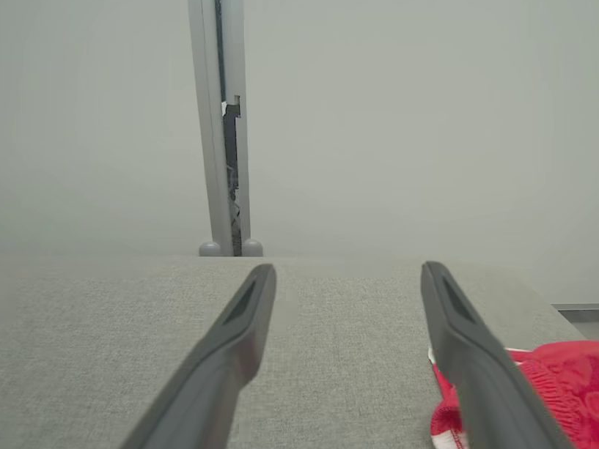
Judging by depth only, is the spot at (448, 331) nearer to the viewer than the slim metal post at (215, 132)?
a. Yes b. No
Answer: a
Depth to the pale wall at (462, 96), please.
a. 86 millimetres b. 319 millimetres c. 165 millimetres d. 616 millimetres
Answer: d
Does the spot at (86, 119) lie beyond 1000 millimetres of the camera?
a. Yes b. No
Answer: b
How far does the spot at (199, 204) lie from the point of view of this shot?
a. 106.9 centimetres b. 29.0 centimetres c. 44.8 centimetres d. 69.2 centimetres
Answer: d
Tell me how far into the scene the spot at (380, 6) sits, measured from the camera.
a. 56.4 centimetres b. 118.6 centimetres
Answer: a
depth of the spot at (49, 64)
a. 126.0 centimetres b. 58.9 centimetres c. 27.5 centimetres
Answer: b
